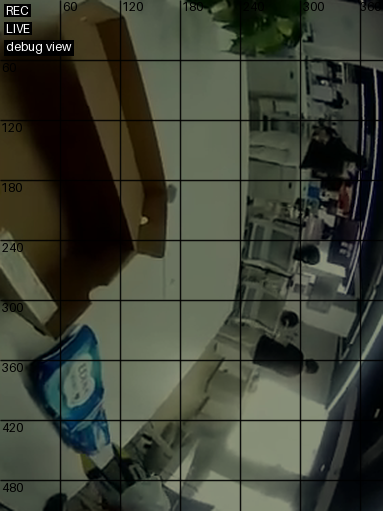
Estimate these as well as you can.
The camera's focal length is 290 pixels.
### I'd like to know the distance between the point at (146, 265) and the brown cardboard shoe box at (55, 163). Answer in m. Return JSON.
{"value_m": 0.30}

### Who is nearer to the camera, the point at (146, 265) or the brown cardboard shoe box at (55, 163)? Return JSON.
{"value": "brown cardboard shoe box at (55, 163)"}

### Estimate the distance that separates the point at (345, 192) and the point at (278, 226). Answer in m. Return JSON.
{"value_m": 4.01}

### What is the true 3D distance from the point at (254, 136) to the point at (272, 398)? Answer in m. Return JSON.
{"value_m": 4.20}

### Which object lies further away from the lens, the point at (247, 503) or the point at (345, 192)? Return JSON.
{"value": "point at (345, 192)"}

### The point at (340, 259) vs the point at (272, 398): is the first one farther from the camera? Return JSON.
{"value": false}

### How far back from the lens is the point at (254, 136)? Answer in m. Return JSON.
{"value_m": 2.58}

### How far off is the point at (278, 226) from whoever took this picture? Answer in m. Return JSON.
{"value_m": 2.69}

